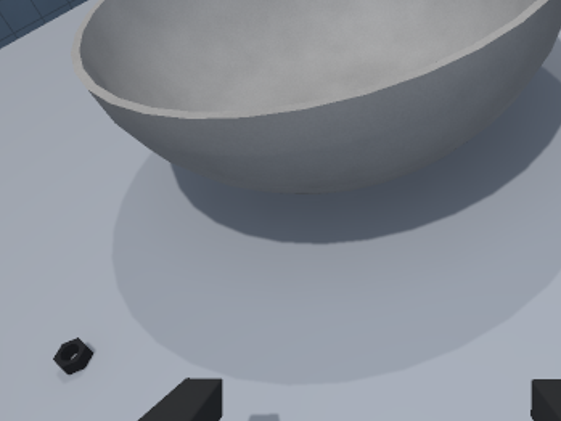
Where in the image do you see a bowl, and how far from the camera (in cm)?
[336, 31], 29.1 cm

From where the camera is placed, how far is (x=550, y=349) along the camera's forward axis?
152 millimetres

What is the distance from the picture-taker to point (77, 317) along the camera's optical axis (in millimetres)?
221

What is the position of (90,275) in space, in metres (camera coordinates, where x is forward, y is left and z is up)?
(0.235, 0.070, -0.024)

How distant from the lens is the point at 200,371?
18.7 cm

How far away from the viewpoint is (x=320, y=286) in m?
0.195

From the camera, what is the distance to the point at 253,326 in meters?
0.192

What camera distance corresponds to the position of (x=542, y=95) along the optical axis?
0.746ft

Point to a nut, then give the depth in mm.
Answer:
(69, 352), 207 mm

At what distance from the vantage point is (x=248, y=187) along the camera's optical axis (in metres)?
0.192

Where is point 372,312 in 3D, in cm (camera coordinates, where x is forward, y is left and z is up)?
(18.1, -3.0, -3.2)

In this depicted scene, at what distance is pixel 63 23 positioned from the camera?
1.449 feet
